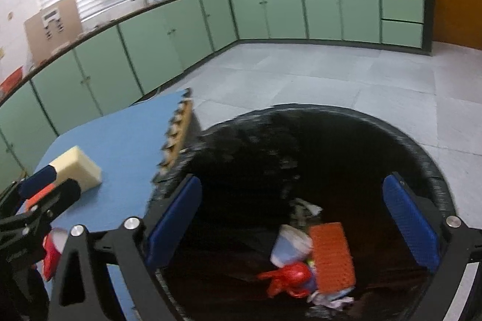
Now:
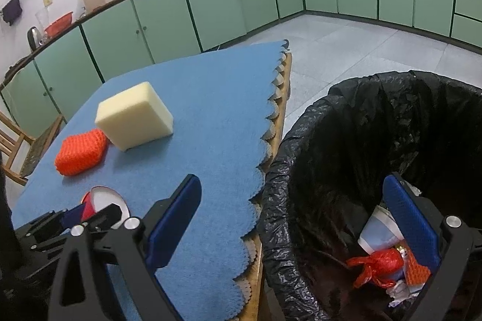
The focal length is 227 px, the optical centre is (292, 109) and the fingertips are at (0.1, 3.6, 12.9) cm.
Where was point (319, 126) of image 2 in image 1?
[185, 169]
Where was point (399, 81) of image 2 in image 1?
[256, 120]
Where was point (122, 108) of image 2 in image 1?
[62, 168]
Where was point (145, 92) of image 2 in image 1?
[75, 154]
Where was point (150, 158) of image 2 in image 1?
[89, 202]
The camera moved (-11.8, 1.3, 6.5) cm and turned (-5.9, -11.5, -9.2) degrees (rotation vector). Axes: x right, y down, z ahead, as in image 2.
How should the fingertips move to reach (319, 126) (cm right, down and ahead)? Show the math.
Same point in image 1: (185, 169)
Lens distortion: too large to triangulate
Estimated depth ≈ 22.7 cm
Right of the camera = (x − centre x) × depth ÷ focal length = (319 − 292) × 22.7 ÷ 227 = 2.7 cm
Down from the camera = (y − centre y) × depth ÷ focal length = (126 − 109) × 22.7 ÷ 227 = 1.7 cm
From the fingertips = (right, down, depth) − fingertips = (2.7, 1.7, 22.7) − (0.1, 3.6, 12.9) = (2.6, -1.9, 9.8) cm
Between the fingers? no
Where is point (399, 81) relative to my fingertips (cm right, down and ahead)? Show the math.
Same point in image 1: (256, 120)
Lens distortion: too large to triangulate
Estimated depth ≈ 26.5 cm
Right of the camera ≈ 13.7 cm
Down from the camera ≈ -3.6 cm
From the fingertips = (right, down, depth) − fingertips = (13.7, -3.6, 26.5) − (0.1, 3.6, 12.9) = (13.6, -7.2, 13.6) cm
Between the fingers? no
